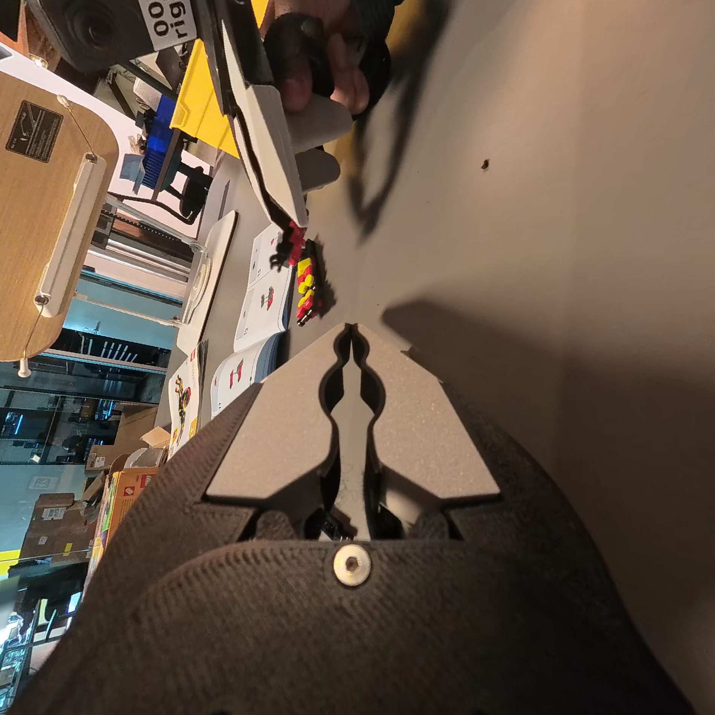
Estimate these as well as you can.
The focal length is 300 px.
How much is the distance from the spot at pixel <102, 340> to the spot at pixel <155, 334>? (in inches)
26.5
Is the spot at pixel <547, 0> less than 10 in from the camera? (Y/N)
Y
How far are the spot at pixel <483, 54> and the spot at pixel <222, 291> from each other? (in inches)
14.2
What's farther from the viewpoint: the spot at pixel <64, 278> or the spot at pixel <155, 334>?
spot at pixel <155, 334>
how far apart the spot at pixel <218, 315> and the spot at pixel <547, 0>
(in inches)
15.2
distance from camera to the spot at pixel <102, 340>? (in inches)
162.6
